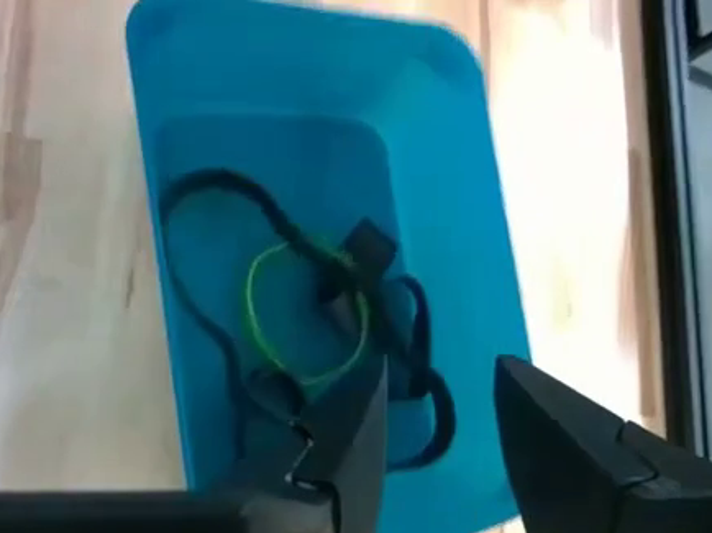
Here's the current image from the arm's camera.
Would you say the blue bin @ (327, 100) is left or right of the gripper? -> left
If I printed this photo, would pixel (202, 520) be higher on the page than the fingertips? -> no
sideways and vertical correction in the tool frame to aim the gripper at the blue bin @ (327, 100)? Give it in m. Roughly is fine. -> left: 0.04 m; up: 0.05 m
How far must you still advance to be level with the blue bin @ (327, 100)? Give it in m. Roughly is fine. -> 0.15 m
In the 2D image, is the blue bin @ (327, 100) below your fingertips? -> no
